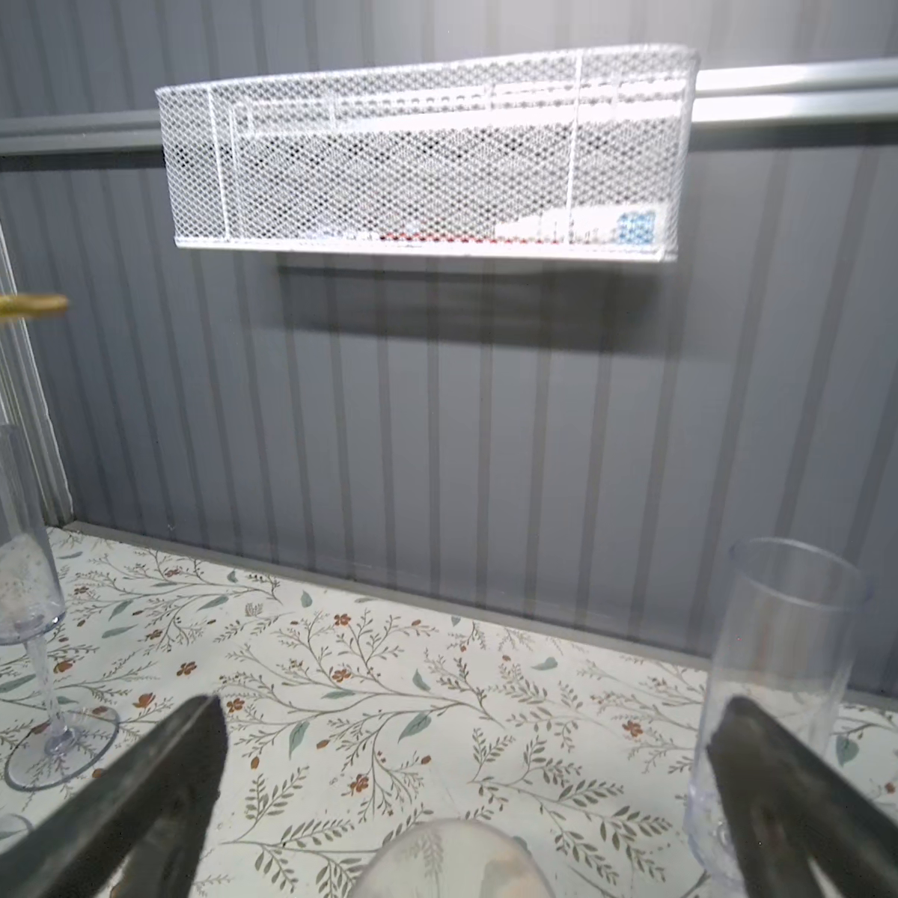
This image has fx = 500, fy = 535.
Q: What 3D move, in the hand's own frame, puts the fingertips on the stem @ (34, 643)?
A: Left by 316 millimetres, down by 206 millimetres, forward by 208 millimetres.
